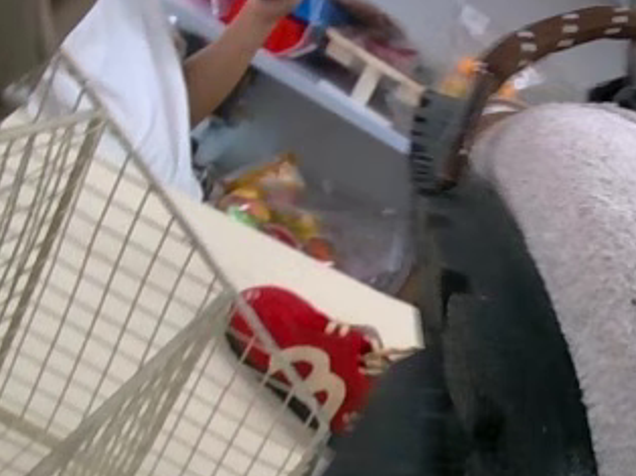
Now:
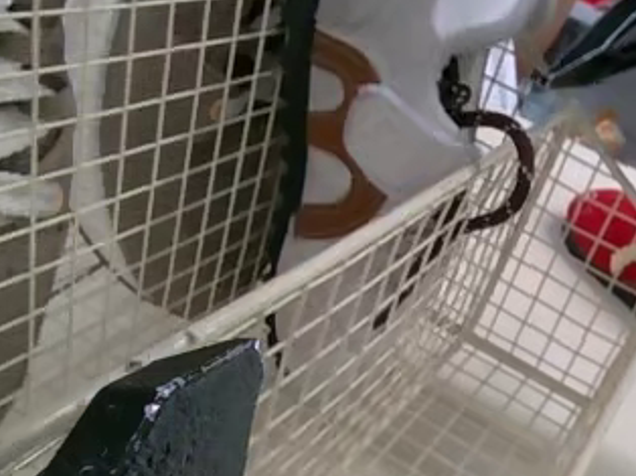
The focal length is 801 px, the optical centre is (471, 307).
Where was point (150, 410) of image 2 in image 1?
on the gripper
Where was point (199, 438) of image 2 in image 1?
on the gripper
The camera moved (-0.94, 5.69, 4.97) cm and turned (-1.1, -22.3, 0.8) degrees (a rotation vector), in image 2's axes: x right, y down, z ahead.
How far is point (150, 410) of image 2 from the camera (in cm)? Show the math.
Same point in image 1: it moves with the camera, so can't triangulate
Estimated depth ~ 7.1 cm
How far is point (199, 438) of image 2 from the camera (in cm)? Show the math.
Same point in image 1: it moves with the camera, so can't triangulate
Estimated depth ~ 8.0 cm
